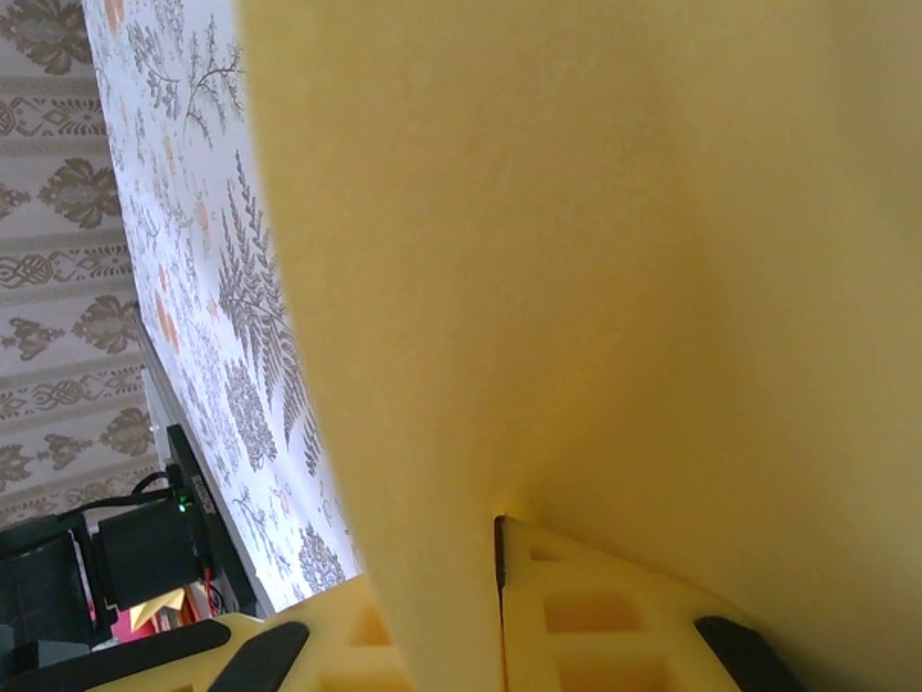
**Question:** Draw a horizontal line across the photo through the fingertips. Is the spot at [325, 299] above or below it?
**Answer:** In the photo, the spot at [325, 299] is above the fingertips.

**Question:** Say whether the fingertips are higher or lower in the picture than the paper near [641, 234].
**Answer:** In the picture, the fingertips appear lower than the paper near [641, 234].

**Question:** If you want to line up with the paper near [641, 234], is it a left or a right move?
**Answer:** It's right for the paper near [641, 234].

